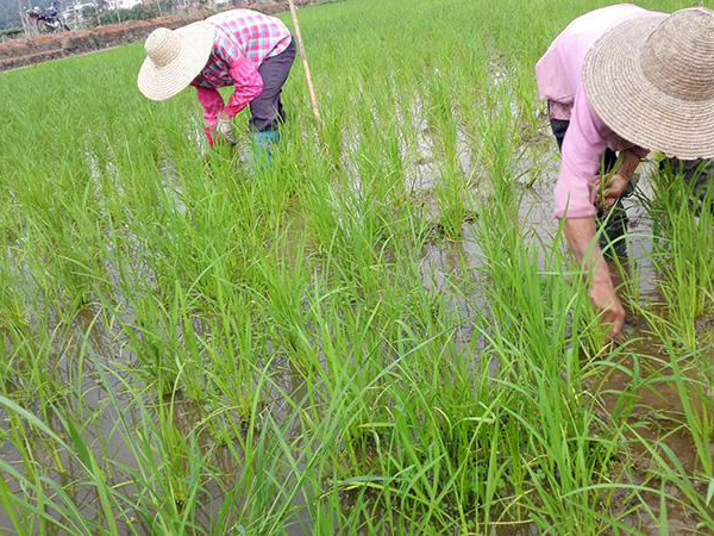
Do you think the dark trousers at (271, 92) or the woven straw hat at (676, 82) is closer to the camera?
the woven straw hat
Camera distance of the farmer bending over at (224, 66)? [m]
3.79 meters
